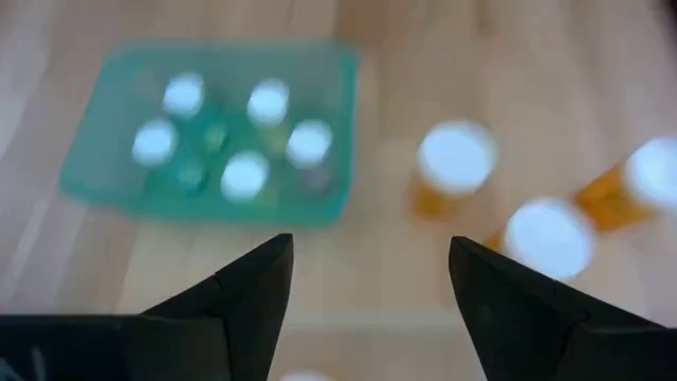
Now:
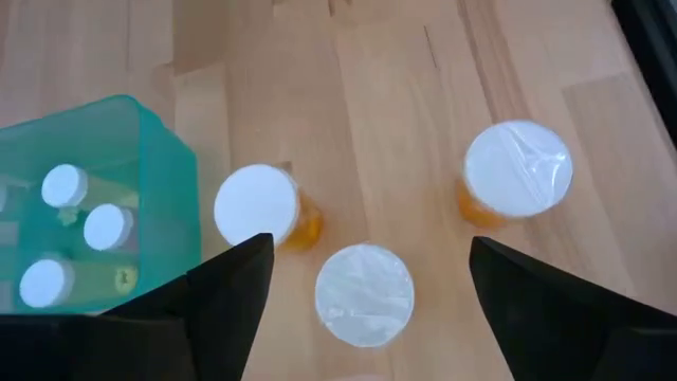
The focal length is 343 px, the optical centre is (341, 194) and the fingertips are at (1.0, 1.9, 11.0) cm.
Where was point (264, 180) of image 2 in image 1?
[465, 145]
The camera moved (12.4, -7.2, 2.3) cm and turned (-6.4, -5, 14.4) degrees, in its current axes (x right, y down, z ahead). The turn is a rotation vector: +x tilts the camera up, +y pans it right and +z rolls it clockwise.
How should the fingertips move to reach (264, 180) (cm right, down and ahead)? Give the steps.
Same point in image 1: (465, 145)
Lens distortion: small
Corrected for the turn = (465, 145) rotated by (6.4, 5, -14.4) degrees = (481, 68)
Shift in x = 481 - 264 = 217 px
Pixels from centre = 481 - 341 = 140 px
Depth = (focal length × move right - pixels from centre × move ahead) / shift = (343 × 12.4 - 140 × 2.3) / 217 = (4253.2 - 322) / 217 = 3931.2 / 217 = 18.1 cm
Right of the camera = (x - centre x) × depth / focal length = (264 - 341) × 18.1 / 343 = -4.1 cm
Down from the camera = (y - centre y) × depth / focal length = (180 - 194) × 18.1 / 343 = -0.7 cm
Offset = (right, down, depth) - fingertips = (-4.1, -0.7, 18.1) - (1.0, 1.9, 11.0) = (-5.1, -2.6, 7.1) cm
Between the fingers? no
